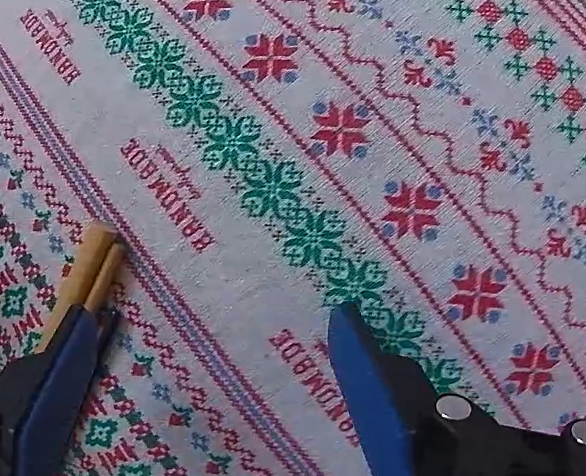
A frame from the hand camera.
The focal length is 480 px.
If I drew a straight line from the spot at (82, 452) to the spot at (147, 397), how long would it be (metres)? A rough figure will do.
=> About 0.04 m
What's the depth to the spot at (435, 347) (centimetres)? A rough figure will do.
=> About 13 cm
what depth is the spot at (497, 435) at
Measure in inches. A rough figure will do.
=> About 3 in
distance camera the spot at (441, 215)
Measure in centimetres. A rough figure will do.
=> About 12 cm
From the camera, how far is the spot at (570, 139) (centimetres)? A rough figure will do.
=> About 12 cm
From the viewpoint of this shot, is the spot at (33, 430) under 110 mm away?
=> Yes
